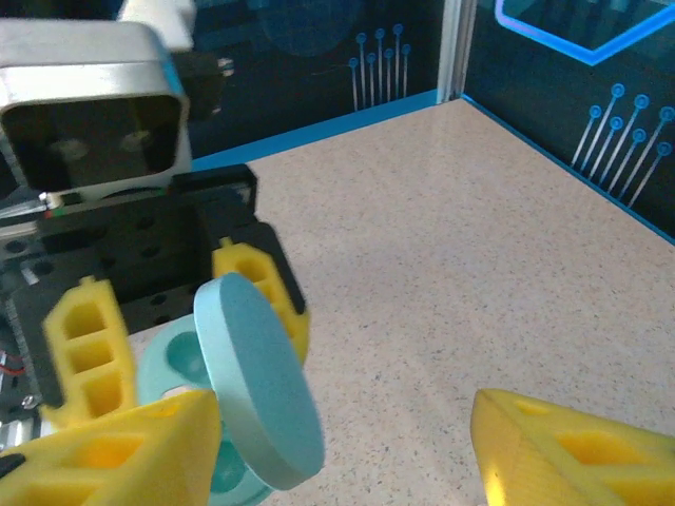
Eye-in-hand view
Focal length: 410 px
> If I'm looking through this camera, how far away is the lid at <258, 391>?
100 mm
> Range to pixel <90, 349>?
122 mm
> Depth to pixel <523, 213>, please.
582 mm
